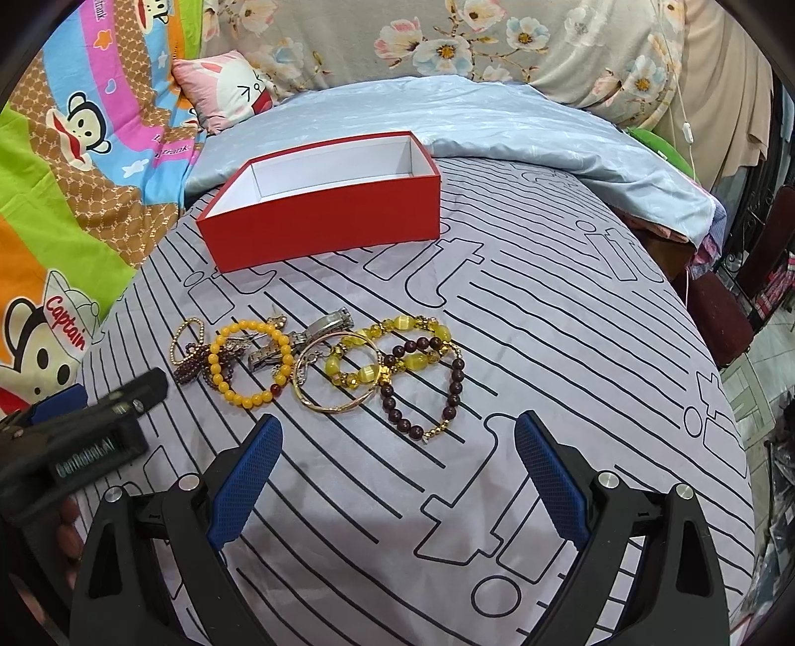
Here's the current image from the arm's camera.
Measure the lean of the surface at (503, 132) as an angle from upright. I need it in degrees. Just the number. 87
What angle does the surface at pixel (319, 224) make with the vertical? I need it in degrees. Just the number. 2
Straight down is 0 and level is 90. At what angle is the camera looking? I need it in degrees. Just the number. 40
